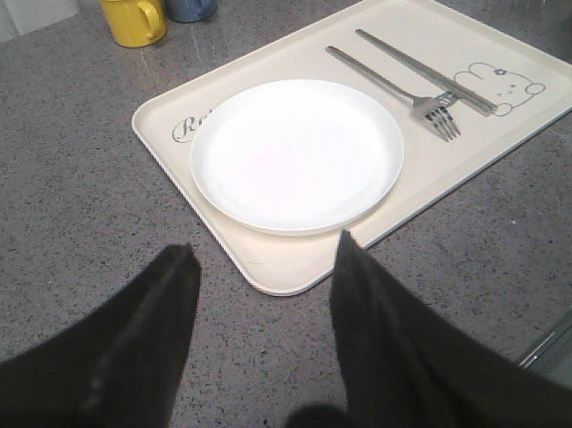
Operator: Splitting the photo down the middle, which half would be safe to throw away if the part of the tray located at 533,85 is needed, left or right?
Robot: Left.
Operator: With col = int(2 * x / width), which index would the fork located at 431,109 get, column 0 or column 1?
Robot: Column 1.
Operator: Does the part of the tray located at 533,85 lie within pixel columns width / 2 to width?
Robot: Yes.
